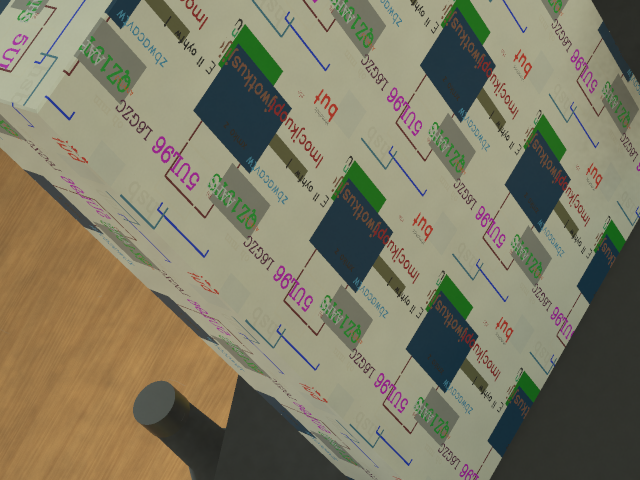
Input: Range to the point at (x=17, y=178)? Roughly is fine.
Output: Approximately 112 in
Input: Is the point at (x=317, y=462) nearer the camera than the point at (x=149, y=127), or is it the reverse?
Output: The point at (x=149, y=127)
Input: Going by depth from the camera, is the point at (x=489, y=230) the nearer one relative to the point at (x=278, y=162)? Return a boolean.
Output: False
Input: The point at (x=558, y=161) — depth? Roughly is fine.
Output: Approximately 28 in
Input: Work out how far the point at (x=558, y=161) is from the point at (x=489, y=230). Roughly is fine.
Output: Approximately 2 in
